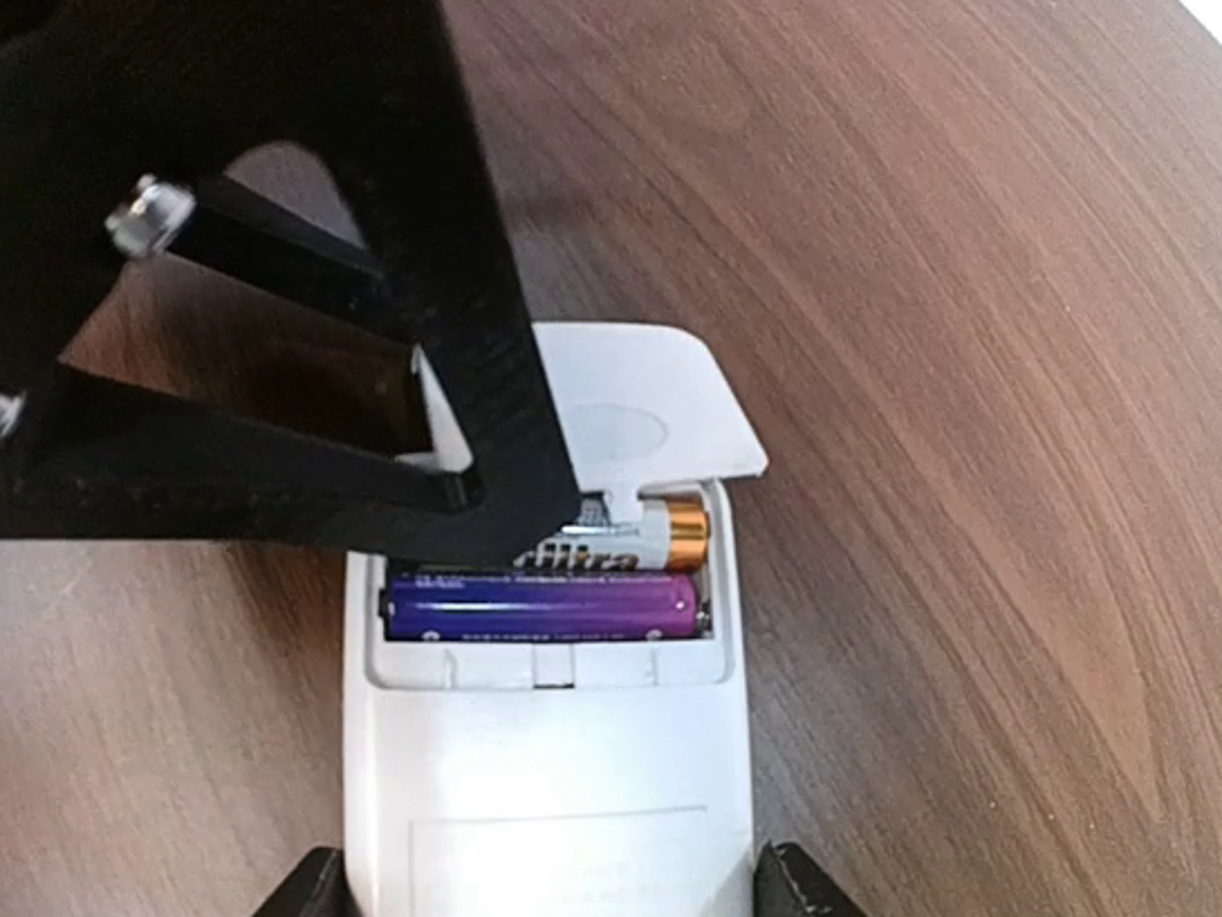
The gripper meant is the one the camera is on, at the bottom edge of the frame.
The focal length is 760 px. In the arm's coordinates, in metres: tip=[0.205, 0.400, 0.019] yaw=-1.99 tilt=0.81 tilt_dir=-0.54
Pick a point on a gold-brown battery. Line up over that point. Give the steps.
Gold-brown battery: at (667, 530)
Spot straight below the gripper: (555, 891)
Gap right in the image ≈ 0.016 m
Gap up in the image ≈ 0.049 m
Image right, in the arm's axes = (cos(yaw), sin(yaw)) = (cos(-1.99), sin(-1.99)) = (-0.407, -0.913)
Image up, in the arm's axes = (-sin(yaw), cos(yaw)) = (0.913, -0.407)
Move = gap right × image right + gap up × image up = 0.016 × (-0.407, -0.913) + 0.049 × (0.913, -0.407) = (0.038, -0.035) m
Target = tip + move = (0.205, 0.400) + (0.038, -0.035) = (0.243, 0.365) m
Length of the move = √(0.038² + (-0.035)²) = 0.052 m
Lined up to begin with (within 0.02 m)? 0.052 ≥ 0.02, so no
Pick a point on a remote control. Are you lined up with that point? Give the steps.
Remote control: at (543, 828)
Spot straight below the gripper: (555, 891)
Gap right in the image ≈ -0.002 m
Gap up in the image ≈ 0.009 m
Image right, in the arm's axes = (cos(yaw), sin(yaw)) = (cos(-1.99), sin(-1.99)) = (-0.407, -0.913)
Image up, in the arm's axes = (-sin(yaw), cos(yaw)) = (0.913, -0.407)
Move = gap right × image right + gap up × image up = -0.002 × (-0.407, -0.913) + 0.009 × (0.913, -0.407) = (0.009, -0.002) m
Target = tip + move = (0.205, 0.400) + (0.009, -0.002) = (0.214, 0.398) m
Length of the move = √(0.009² + (-0.002)²) = 0.009 m
Lined up (within 0.02 m)? 0.009 < 0.02, so yes
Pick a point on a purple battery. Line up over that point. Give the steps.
Purple battery: at (543, 606)
Spot straight below the gripper: (555, 891)
Gap right in the image ≈ -0.001 m
Gap up in the image ≈ 0.038 m
Image right, in the arm's axes = (cos(yaw), sin(yaw)) = (cos(-1.99), sin(-1.99)) = (-0.407, -0.913)
Image up, in the arm's axes = (-sin(yaw), cos(yaw)) = (0.913, -0.407)
Move = gap right × image right + gap up × image up = -0.001 × (-0.407, -0.913) + 0.038 × (0.913, -0.407) = (0.035, -0.015) m
Target = tip + move = (0.205, 0.400) + (0.035, -0.015) = (0.240, 0.385) m
Length of the move = √(0.035² + (-0.015)²) = 0.038 m
Lined up to begin with (within 0.02 m)? 0.038 ≥ 0.02, so no
